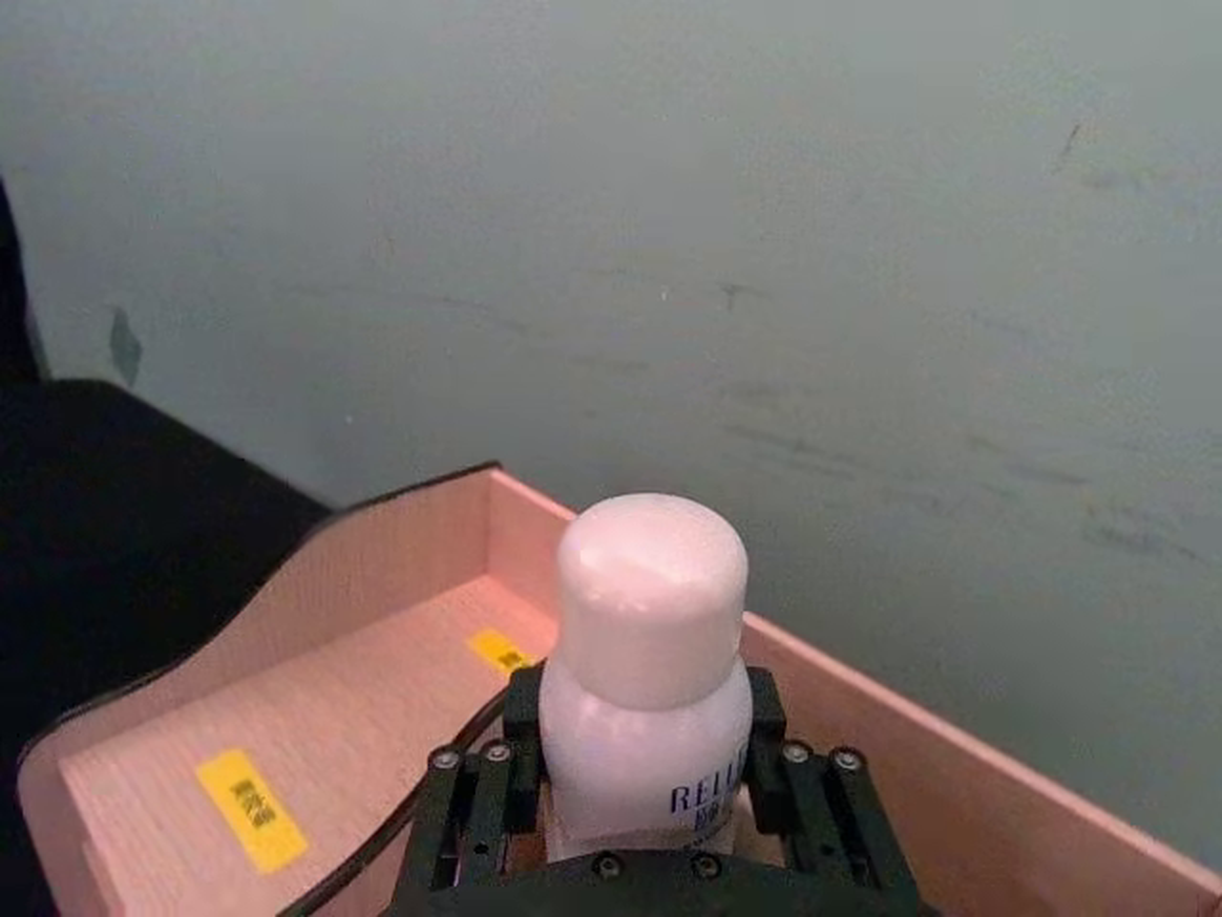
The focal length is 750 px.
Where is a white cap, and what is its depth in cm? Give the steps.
Pixel: (652, 562)
Endpoints: (640, 707), (658, 496)
Span in the image = √((658 - 640)² + (707 - 496)²) = 212 px
Real span ≈ 3.7 cm
Depth = focal length × real span / span in the image = 750 × 3.7 / 212 = 13.1 cm
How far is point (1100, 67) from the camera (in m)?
0.222
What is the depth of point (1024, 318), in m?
0.254
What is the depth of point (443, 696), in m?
0.279
